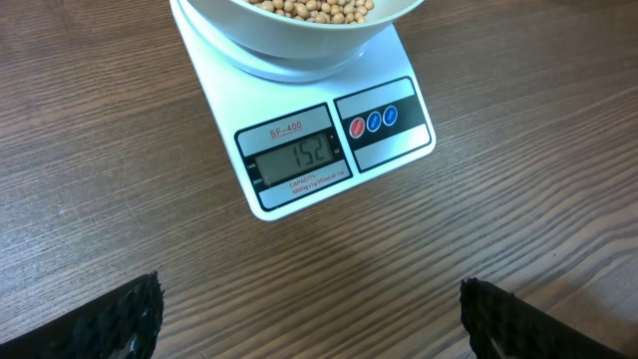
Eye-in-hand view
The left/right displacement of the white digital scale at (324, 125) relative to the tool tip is 3 millimeters right.
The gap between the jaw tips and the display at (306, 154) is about 134 millimeters.
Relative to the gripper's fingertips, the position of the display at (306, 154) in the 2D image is higher.
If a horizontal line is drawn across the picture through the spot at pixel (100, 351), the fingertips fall above it.
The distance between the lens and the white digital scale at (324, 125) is 223 millimeters.
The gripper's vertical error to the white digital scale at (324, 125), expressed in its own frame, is 8 millimeters up.
